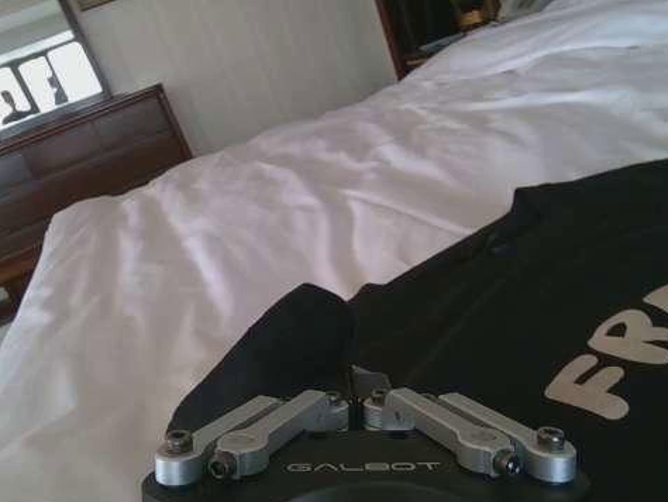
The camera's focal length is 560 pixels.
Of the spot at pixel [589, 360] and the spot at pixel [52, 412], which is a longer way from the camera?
The spot at pixel [52, 412]

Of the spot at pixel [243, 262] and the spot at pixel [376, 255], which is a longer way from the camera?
The spot at pixel [243, 262]

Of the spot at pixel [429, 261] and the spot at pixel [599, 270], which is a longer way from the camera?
The spot at pixel [429, 261]

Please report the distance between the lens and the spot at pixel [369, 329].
Around 41 cm

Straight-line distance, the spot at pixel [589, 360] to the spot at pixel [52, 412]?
Around 38 cm

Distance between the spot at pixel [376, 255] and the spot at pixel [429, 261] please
Around 9 cm

